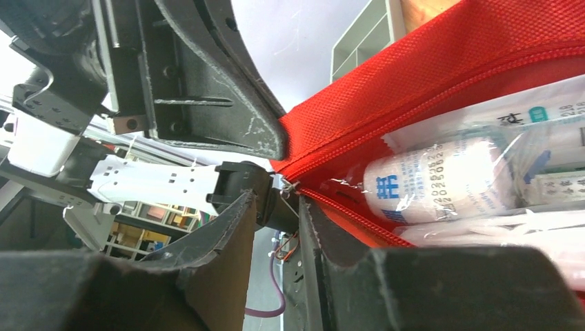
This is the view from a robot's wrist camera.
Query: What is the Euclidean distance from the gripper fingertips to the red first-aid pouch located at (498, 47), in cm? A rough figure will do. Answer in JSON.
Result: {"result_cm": 11}
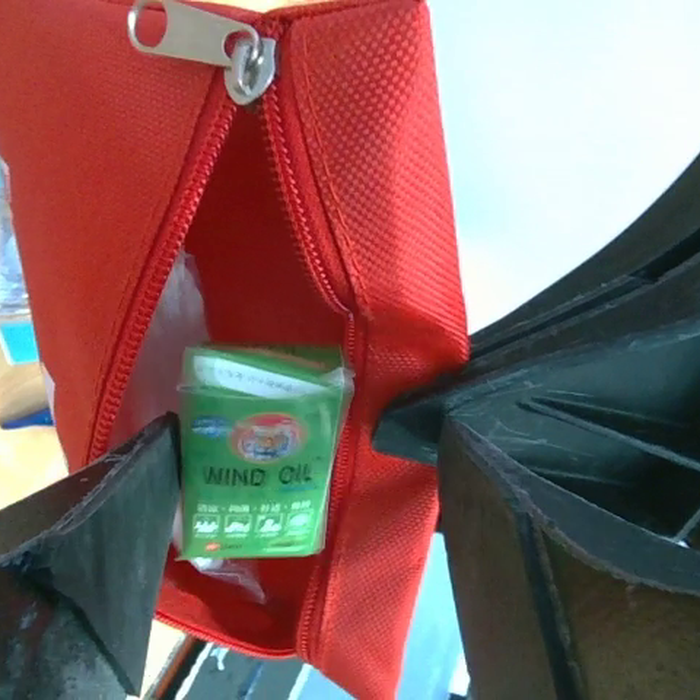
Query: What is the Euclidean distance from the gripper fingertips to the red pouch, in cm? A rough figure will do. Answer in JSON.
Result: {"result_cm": 7}
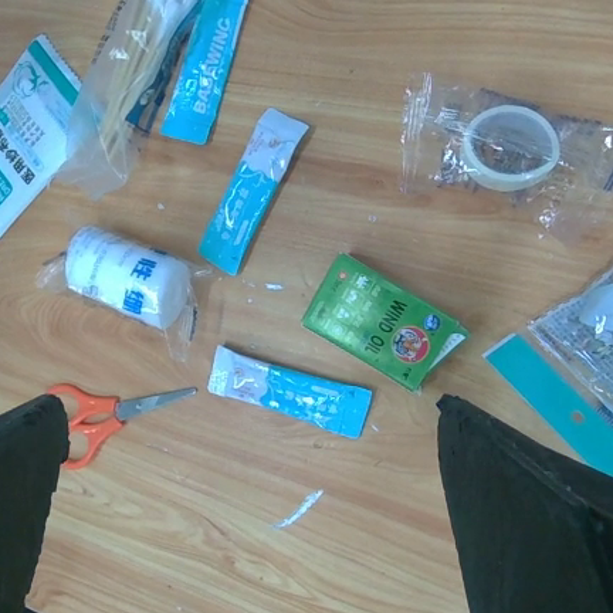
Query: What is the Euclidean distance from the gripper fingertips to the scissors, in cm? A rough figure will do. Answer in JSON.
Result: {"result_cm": 18}
